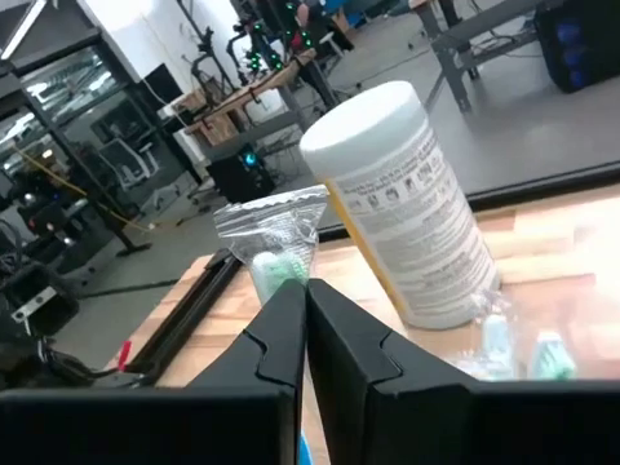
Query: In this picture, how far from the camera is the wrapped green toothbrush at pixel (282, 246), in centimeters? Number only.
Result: 12
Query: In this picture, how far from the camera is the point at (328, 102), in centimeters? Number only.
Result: 388
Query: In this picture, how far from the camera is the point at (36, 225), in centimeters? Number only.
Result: 383
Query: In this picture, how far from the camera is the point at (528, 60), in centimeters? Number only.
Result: 316
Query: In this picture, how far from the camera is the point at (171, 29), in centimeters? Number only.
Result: 426
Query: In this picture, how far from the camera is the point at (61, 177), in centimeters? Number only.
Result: 427
